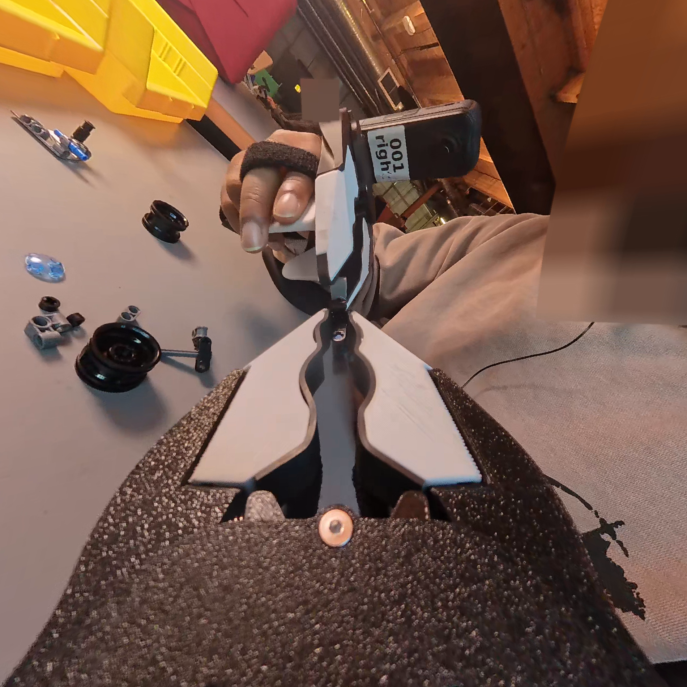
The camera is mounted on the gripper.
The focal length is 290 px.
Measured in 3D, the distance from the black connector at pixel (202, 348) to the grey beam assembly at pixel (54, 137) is 8.3in.
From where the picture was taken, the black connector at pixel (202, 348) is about 7.6in away.
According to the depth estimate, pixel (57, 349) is 5.6in from the camera.
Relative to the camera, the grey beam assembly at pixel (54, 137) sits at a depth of 8.9in.
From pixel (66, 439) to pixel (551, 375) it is 12.2in.
